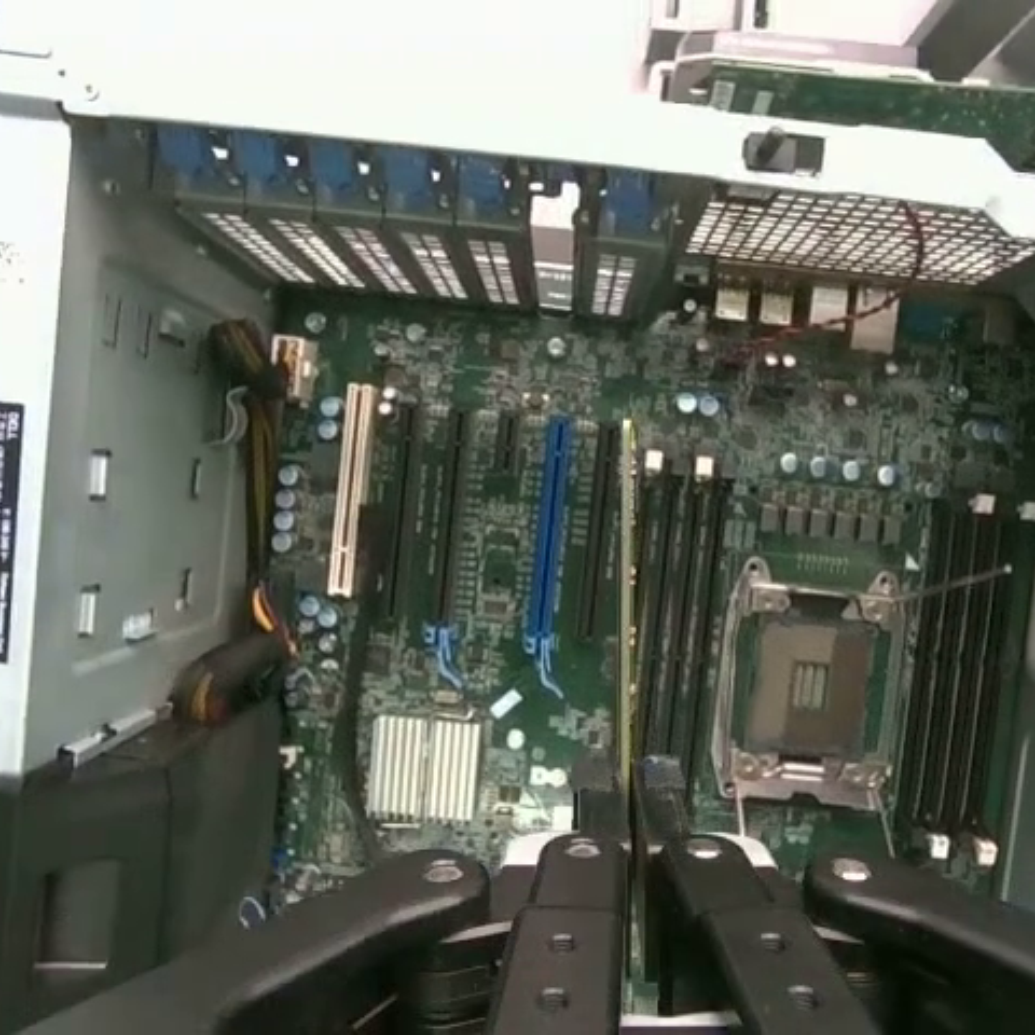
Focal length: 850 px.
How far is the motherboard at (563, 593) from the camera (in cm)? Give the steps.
Real span ~ 31.0 cm
Opposite edges: (296, 597), (1027, 588)
Span in pixels = sqrt((1027 - 296)**2 + (597 - 588)**2) = 731 px
Distance = focal length * real span / span in pixels = 850 * 31.0 / 731 = 36.0 cm
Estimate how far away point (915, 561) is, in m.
0.360
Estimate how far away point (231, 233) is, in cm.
27.5
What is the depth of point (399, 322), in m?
0.353
